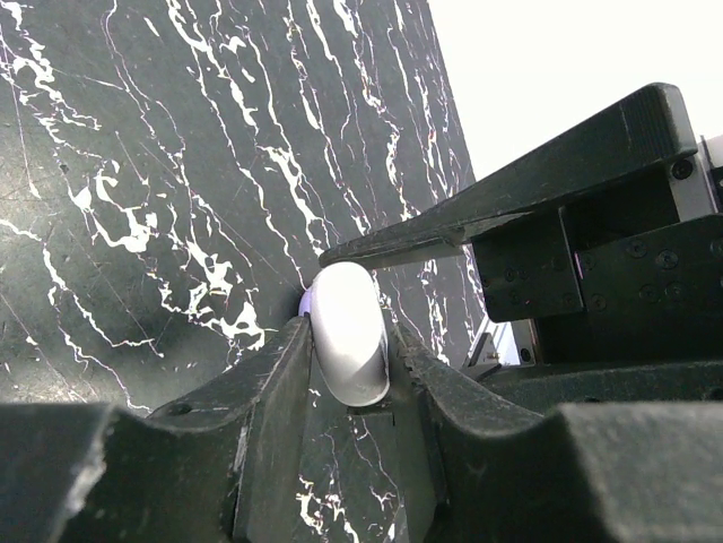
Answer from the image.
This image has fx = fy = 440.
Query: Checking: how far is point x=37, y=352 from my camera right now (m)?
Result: 0.181 m.
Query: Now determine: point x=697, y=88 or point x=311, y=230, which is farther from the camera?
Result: Point x=697, y=88.
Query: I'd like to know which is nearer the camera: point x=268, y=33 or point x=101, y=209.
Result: Point x=101, y=209.
